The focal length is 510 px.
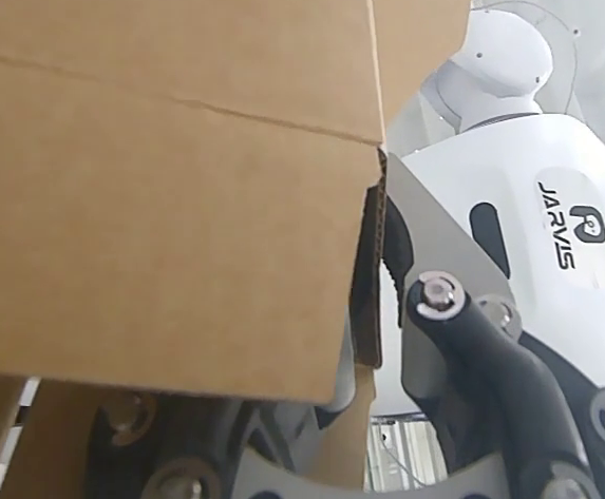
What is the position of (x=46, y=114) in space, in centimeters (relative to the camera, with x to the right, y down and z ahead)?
(-3.2, -1.7, 6.5)

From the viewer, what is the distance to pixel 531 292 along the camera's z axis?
0.367 metres

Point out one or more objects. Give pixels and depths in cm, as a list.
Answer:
- carton (44,71): 6.7 cm

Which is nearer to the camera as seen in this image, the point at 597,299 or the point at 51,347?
the point at 51,347

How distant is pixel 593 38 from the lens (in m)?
4.375

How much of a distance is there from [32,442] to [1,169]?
0.185ft

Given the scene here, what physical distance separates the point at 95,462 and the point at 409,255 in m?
0.061

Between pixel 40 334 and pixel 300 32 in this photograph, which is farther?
pixel 300 32

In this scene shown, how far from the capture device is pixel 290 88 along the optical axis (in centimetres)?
7.4

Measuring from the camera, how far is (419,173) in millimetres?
450

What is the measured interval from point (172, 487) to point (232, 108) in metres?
0.048

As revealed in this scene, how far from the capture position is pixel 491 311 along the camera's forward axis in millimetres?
91

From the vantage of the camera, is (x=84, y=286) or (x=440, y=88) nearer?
(x=84, y=286)

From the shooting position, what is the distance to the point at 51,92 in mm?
67

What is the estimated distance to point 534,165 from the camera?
39.6 cm

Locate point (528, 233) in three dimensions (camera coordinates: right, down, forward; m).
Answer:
(0.173, -0.010, 0.374)

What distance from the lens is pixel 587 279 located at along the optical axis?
1.188 feet
